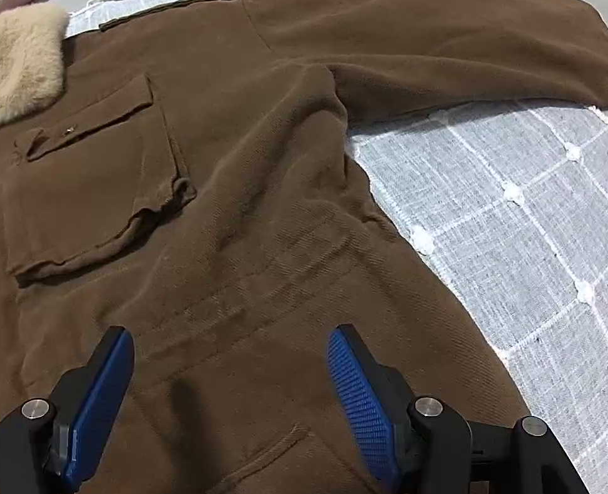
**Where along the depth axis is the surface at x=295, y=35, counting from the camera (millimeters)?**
That's 245 millimeters.

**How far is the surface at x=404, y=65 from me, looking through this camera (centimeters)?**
The depth is 21.5 centimeters.

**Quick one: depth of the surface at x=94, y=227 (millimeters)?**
Approximately 180 millimeters.

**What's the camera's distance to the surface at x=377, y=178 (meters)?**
Its depth is about 0.214 meters.

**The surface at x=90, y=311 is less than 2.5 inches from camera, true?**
No

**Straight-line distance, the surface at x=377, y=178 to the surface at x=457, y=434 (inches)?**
Around 6.4 inches, point to point.

